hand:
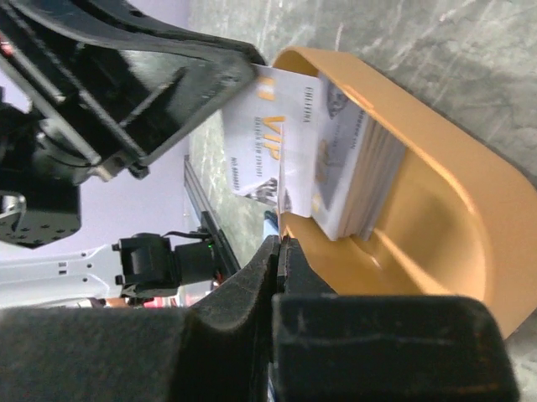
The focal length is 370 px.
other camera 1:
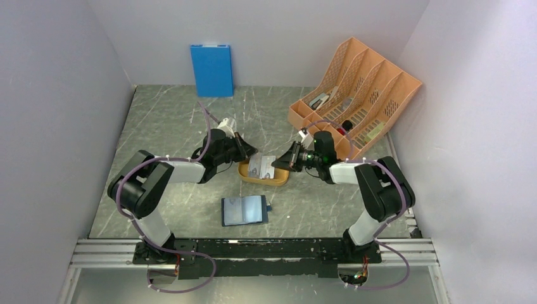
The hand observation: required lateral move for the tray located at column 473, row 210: right
